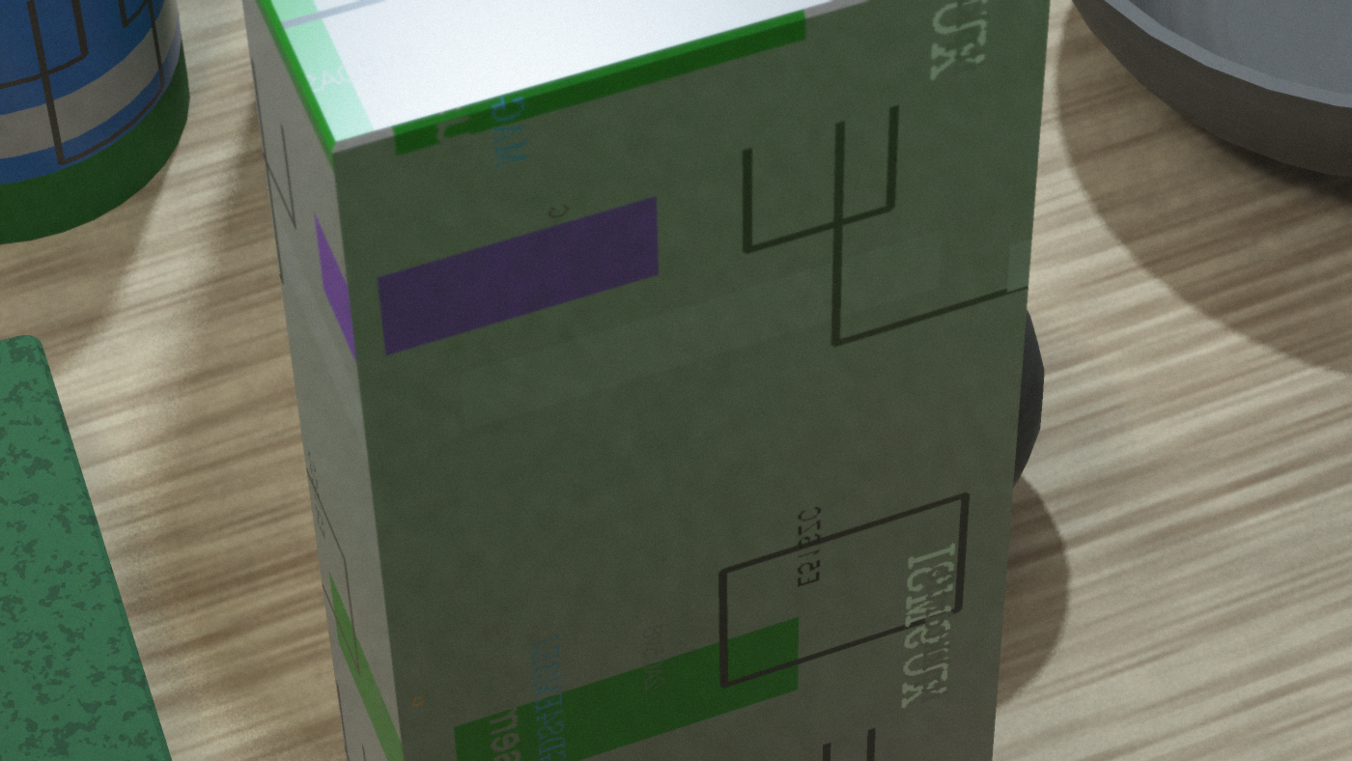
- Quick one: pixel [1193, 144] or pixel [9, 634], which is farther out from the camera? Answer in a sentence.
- That would be pixel [1193, 144].
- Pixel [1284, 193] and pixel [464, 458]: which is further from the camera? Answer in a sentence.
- It's pixel [1284, 193].
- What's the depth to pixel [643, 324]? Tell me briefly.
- Roughly 0.471 meters from the viewpoint.
